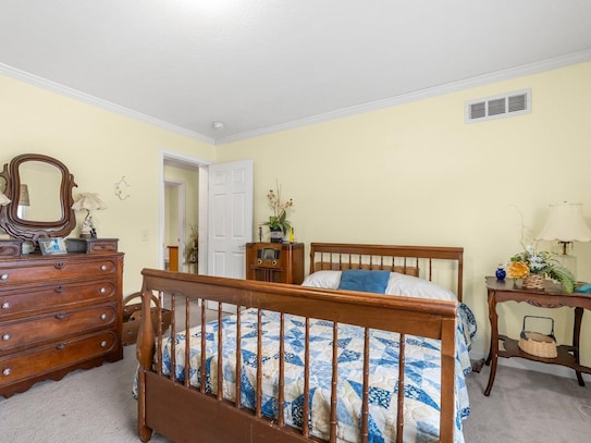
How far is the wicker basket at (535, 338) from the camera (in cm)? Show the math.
Endpoints: (537, 315), (537, 357)
Physical size ≈ 29.6 cm
Apparent size = 357 - 315 = 42 px
Focal length ≈ 300 px
Distance = focal length × physical size / apparent size = 300 × 29.6 / 42 = 211.4 cm
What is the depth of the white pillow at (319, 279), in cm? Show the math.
Endpoints: (305, 277), (340, 280)
Physical size ≈ 35.1 cm
Apparent size = √((340 - 305)² + (280 - 277)²) = 35 px
Distance = focal length × physical size / apparent size = 300 × 35.1 / 35 = 300.9 cm
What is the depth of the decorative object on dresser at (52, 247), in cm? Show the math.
Endpoints: (39, 247), (66, 245)
Physical size ≈ 22.8 cm
Apparent size = √((66 - 39)² + (247 - 245)²) = 27 px
Distance = focal length × physical size / apparent size = 300 × 22.8 / 27 = 253.3 cm
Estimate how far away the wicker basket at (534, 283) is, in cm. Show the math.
Endpoints: (522, 282), (544, 282)
Physical size ≈ 15.9 cm
Apparent size = 544 - 522 = 22 px
Distance = focal length × physical size / apparent size = 300 × 15.9 / 22 = 216.8 cm
